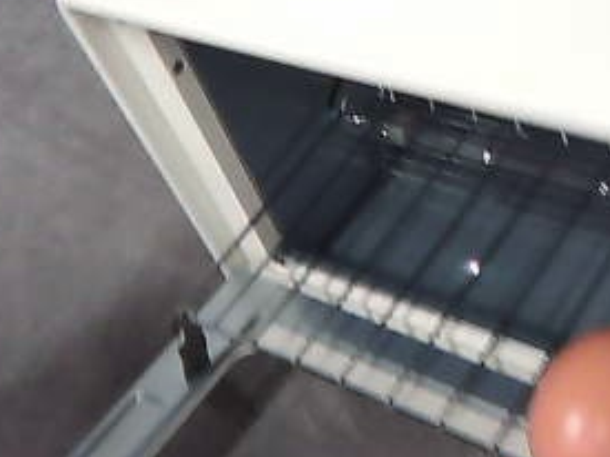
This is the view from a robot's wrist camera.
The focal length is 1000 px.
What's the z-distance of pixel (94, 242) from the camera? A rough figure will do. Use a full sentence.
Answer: In camera coordinates, pixel (94, 242) has a depth of 60cm.
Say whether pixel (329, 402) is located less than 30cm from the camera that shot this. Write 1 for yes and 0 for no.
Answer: 0
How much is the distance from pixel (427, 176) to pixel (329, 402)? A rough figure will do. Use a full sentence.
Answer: The straight-line distance between pixel (427, 176) and pixel (329, 402) is 13cm.
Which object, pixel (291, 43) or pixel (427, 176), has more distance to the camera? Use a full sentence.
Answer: Of the two, pixel (291, 43) and pixel (427, 176), the farther is pixel (427, 176).
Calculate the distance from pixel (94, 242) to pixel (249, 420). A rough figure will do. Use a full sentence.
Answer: A straight line from pixel (94, 242) to pixel (249, 420) would be 18cm long.
